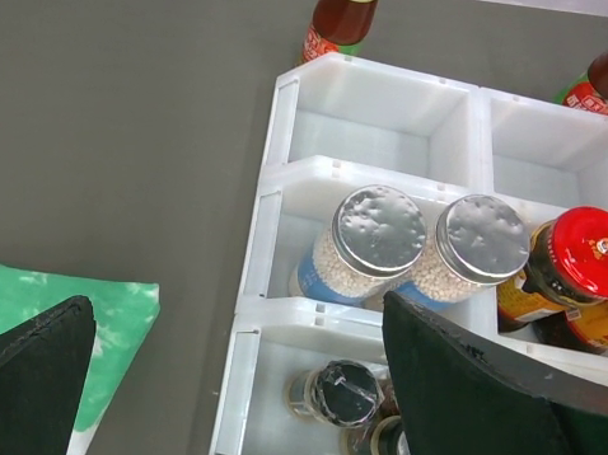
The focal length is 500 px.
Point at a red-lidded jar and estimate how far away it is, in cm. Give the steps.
Position in the image: (578, 267)
Edge pixels: (548, 223), (574, 307)
Span in the image = sqrt((574 - 548)^2 + (307 - 223)^2) = 88 px
Real span ≈ 6.2 cm
Depth = focal length * real span / span in the image = 500 * 6.2 / 88 = 35.2 cm
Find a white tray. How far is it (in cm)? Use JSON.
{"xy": [355, 123], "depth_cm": 51.3}
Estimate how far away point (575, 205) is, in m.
0.507
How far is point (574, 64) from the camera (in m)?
0.584
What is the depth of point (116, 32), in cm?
52.3
